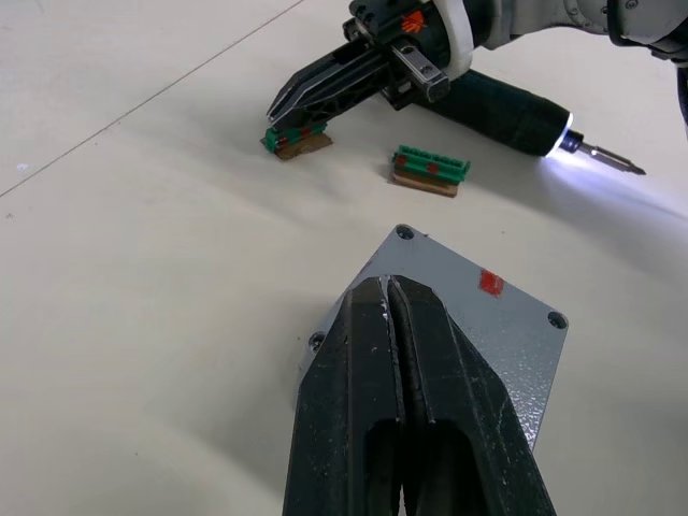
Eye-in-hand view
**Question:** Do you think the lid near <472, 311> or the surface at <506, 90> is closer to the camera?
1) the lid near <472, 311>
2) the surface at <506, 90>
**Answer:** 1)

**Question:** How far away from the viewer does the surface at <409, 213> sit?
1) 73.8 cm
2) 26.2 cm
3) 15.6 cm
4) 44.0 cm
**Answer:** 2)

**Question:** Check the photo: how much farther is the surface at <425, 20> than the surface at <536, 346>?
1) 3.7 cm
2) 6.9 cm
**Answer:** 2)

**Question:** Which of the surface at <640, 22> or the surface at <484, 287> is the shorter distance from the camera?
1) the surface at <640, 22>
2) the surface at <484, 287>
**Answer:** 2)

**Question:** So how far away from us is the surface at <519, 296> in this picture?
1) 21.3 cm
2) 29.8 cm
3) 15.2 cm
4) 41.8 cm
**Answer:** 3)

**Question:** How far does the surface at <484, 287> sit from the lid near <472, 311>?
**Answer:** 1.0 cm

